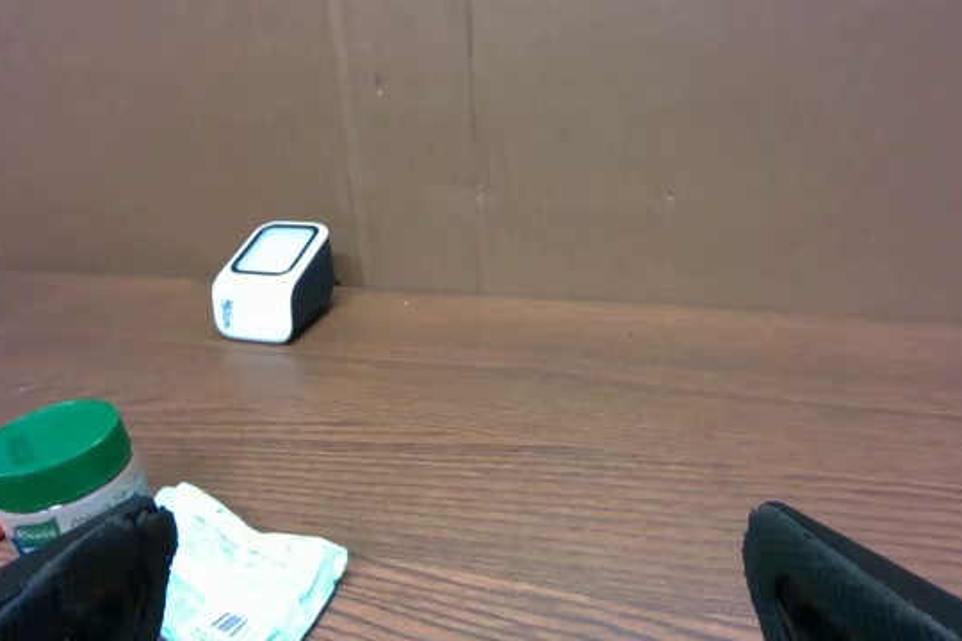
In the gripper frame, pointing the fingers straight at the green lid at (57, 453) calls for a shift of 0.207 m left and 0.109 m down.
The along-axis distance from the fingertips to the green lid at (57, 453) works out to 0.158 m.
